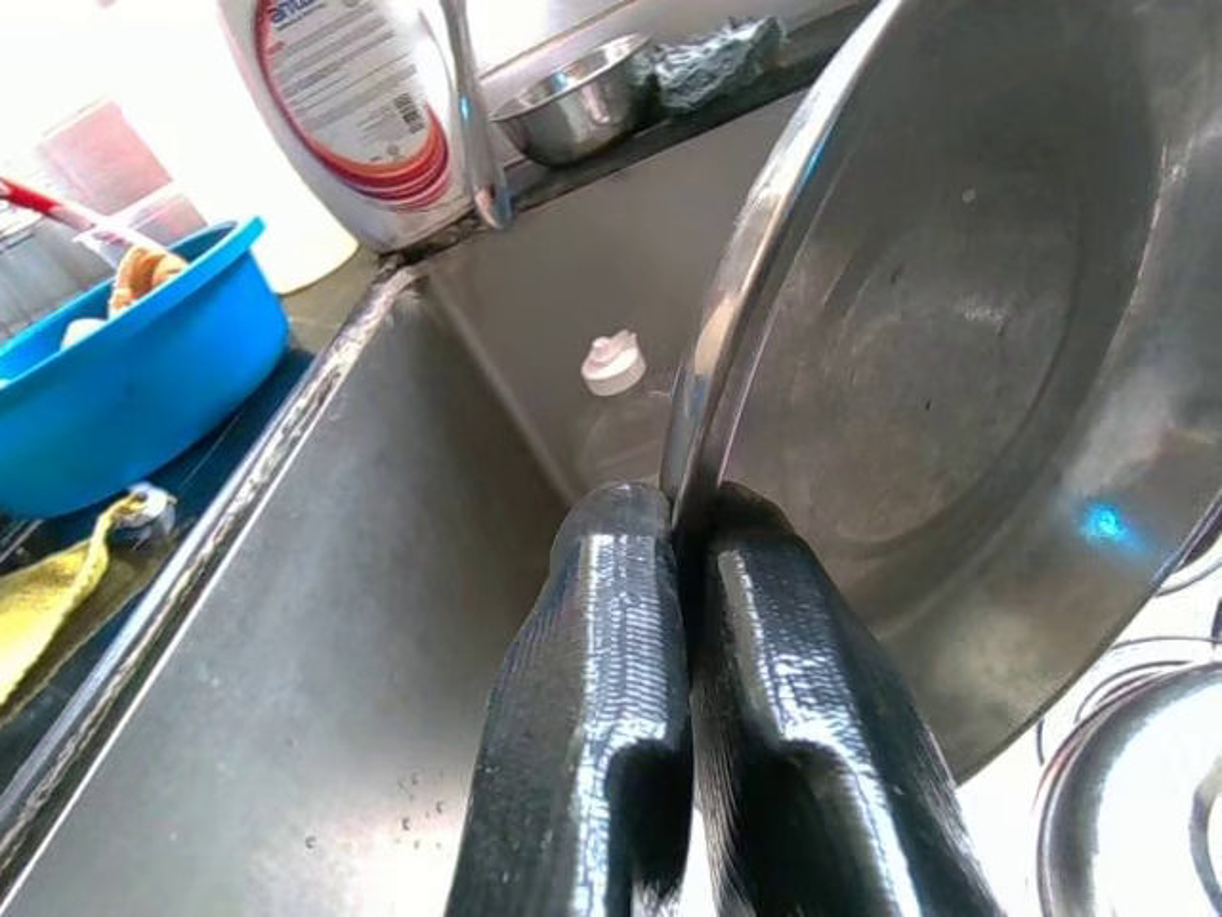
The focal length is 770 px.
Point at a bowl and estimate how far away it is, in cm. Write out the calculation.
Pixel: (583, 106)
Edge pixels: (517, 147), (638, 73)
Apparent size = √((638 - 517)² + (147 - 73)²) = 142 px
Real size ≈ 6.7 cm
Distance from the camera = focal length × real size / apparent size = 770 × 6.7 / 142 = 36.3 cm
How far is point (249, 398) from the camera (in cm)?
31.9
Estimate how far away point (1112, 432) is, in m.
0.17
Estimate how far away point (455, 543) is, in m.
0.35
